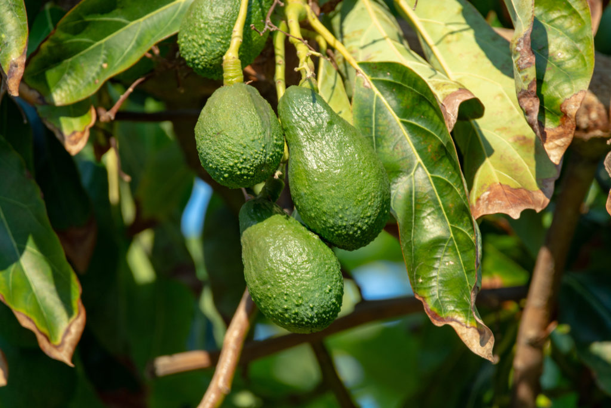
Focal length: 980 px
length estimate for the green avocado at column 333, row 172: 9.6 cm
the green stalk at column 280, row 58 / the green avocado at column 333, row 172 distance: 8.5 cm
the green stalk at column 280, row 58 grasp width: 0.5 cm
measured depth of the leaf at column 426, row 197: 59.6 cm
